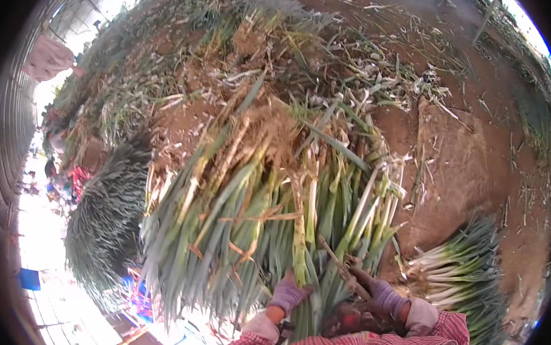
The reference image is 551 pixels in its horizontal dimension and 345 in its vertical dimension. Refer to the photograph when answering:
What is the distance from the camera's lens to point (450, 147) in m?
1.14

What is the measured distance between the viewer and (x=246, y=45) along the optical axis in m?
1.52

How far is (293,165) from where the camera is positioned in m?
0.70

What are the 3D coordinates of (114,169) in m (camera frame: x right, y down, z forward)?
(-1.661, -0.046, 1.464)

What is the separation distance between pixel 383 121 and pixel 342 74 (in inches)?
22.32

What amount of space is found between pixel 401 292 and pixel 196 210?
1.36 metres

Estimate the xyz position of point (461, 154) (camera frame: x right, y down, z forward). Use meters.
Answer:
(1.687, -0.185, 1.117)

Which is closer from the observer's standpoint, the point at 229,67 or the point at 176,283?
the point at 176,283

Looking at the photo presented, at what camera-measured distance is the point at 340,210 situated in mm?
709

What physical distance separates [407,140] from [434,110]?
22.82 inches

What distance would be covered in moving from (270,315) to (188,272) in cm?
41.2

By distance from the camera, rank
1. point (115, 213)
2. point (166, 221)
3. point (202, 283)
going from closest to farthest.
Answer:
point (202, 283)
point (166, 221)
point (115, 213)

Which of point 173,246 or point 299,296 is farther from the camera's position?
point 173,246

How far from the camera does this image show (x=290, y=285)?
0.41m

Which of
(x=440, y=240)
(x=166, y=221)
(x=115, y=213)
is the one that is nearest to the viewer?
(x=166, y=221)

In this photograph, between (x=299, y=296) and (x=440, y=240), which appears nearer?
(x=299, y=296)

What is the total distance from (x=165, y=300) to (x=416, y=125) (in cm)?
199.8

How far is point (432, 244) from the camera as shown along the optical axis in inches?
37.33

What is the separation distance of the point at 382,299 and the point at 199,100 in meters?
2.02

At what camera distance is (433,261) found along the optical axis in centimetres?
89.0

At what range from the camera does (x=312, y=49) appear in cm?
167.1

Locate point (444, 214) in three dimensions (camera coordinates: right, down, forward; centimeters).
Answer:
(126.0, 30.6, 98.7)

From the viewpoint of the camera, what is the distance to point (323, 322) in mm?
461
